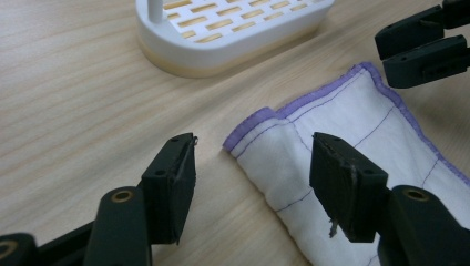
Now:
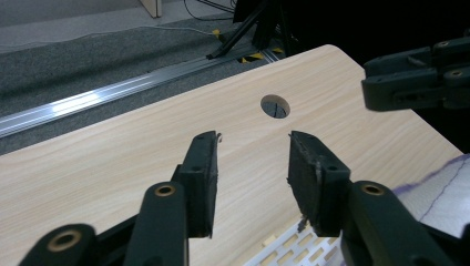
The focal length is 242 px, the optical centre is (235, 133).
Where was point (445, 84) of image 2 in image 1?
moved
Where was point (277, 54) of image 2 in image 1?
out of view
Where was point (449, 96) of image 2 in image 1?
moved
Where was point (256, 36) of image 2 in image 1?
out of view
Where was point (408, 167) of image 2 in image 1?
out of view
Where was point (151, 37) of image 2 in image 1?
out of view
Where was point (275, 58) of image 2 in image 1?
out of view
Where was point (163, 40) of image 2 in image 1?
out of view
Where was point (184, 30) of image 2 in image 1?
out of view
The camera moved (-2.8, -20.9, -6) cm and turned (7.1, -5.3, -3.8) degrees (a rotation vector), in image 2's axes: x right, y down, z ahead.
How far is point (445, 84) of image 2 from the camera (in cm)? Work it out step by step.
Same point in image 1: it moved, so can't triangulate
Depth by eye ≈ 13.8 cm
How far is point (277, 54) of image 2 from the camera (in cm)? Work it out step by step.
Same point in image 1: out of view, so can't triangulate
Depth by eye ≈ 150.0 cm
